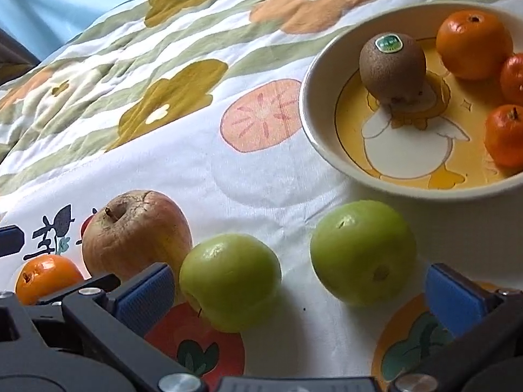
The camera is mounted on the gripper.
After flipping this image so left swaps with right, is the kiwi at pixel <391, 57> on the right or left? left
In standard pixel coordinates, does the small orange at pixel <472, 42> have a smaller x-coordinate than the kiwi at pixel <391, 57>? no
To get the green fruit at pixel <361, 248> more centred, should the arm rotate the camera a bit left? no
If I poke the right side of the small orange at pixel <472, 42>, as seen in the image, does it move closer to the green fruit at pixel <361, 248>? yes
